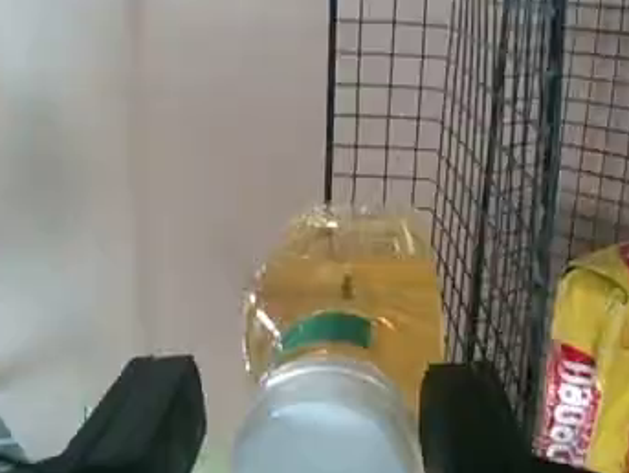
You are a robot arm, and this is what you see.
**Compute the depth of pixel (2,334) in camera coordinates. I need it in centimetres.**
That's 135.9 cm.

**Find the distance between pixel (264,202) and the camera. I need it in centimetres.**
About 62.9 cm from the camera.

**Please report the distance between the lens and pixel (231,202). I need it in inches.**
The camera is 26.3 in from pixel (231,202).

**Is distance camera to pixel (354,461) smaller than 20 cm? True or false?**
True.

